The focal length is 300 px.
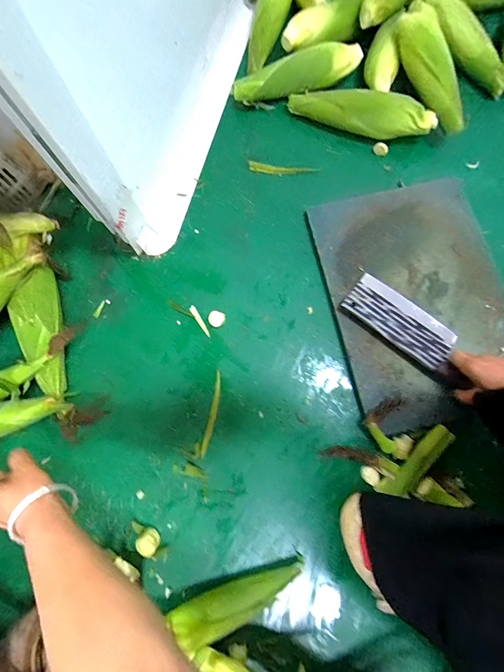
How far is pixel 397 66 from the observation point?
0.613 m

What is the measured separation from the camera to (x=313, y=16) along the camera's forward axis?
26.14 inches

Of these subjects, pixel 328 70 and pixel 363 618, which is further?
pixel 328 70

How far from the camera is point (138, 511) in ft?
1.605

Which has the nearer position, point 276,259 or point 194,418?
point 194,418

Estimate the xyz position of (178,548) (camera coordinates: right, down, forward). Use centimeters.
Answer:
(-11.6, 33.4, 47.9)

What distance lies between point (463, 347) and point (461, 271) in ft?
0.465

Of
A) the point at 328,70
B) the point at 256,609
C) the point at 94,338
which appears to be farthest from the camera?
the point at 328,70

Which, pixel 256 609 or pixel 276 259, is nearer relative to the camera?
pixel 256 609

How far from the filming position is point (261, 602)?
0.442 metres

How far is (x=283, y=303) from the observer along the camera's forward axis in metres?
0.566

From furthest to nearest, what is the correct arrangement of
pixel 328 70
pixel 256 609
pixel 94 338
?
1. pixel 328 70
2. pixel 94 338
3. pixel 256 609

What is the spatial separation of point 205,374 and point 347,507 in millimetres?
310

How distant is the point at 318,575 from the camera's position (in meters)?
0.473

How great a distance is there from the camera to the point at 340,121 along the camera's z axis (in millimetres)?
633

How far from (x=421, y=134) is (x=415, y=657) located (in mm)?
895

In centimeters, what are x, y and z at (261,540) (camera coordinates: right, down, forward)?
(1.5, 32.3, 48.1)

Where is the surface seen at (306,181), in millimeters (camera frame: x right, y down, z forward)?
(112, -317, 626)

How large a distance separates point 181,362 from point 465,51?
2.814 feet

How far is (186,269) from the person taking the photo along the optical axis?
58.1cm

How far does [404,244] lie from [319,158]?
0.248m

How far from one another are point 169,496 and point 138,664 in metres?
0.299

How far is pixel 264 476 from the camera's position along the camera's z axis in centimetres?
50.4
